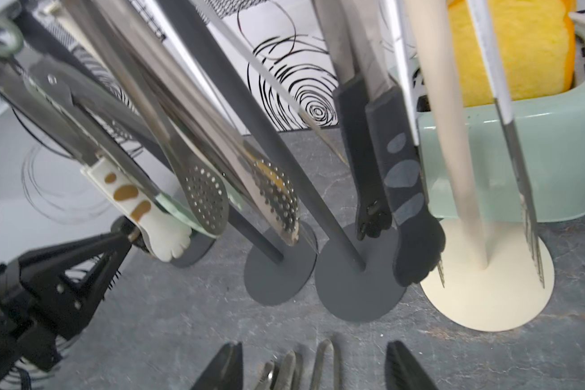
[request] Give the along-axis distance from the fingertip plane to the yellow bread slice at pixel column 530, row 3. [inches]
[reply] 8.1 in
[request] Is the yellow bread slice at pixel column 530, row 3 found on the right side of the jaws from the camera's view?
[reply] yep
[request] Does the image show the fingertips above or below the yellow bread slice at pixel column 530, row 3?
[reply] below
